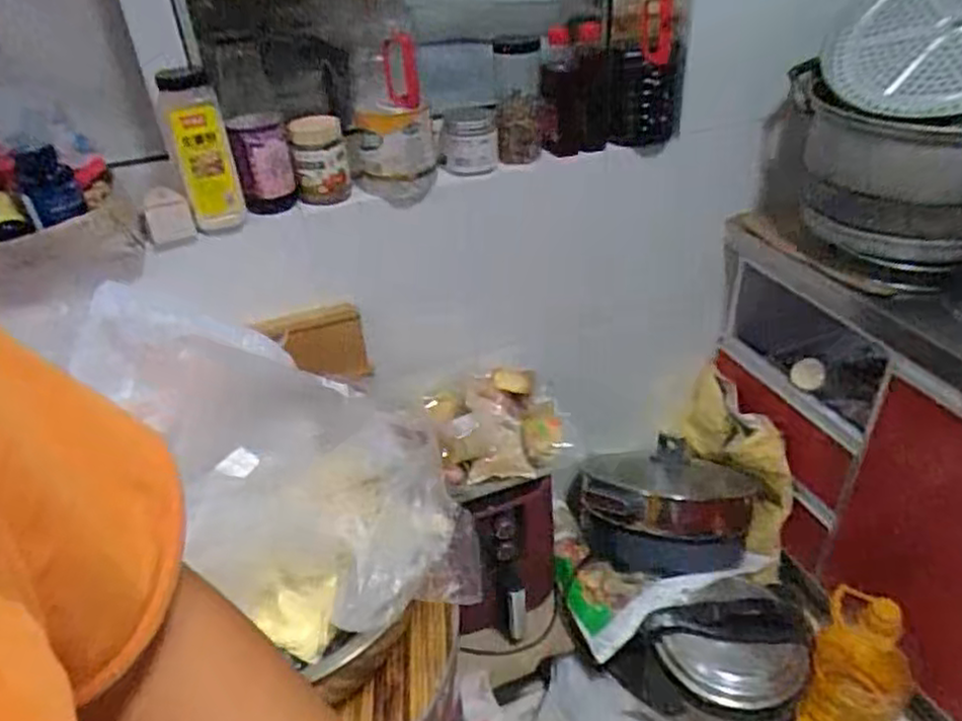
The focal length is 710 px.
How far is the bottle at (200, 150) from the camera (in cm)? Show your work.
Endpoints: (176, 68), (222, 231)
Actual span ≈ 21.8 cm
Span in pixels = √((222 − 176)² + (231 − 68)²) = 169 px
Depth = focal length × actual span / span in pixels = 710 × 21.8 / 169 = 91.6 cm
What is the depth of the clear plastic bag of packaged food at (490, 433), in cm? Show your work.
Endpoints: (441, 455), (563, 415)
Actual span ≈ 20.8 cm
Span in pixels = √((563 − 441)² + (455 − 415)²) = 128 px
Depth = focal length × actual span / span in pixels = 710 × 20.8 / 128 = 115.4 cm
